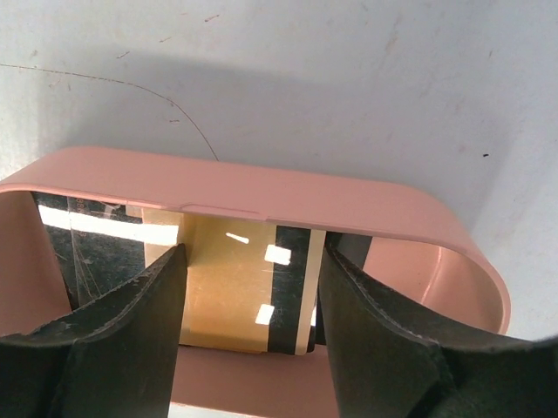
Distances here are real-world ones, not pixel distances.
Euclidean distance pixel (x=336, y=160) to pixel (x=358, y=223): 0.04 meters
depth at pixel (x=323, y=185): 0.14 meters
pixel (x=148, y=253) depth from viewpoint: 0.15 meters
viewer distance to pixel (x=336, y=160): 0.15 meters
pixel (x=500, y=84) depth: 0.13 meters
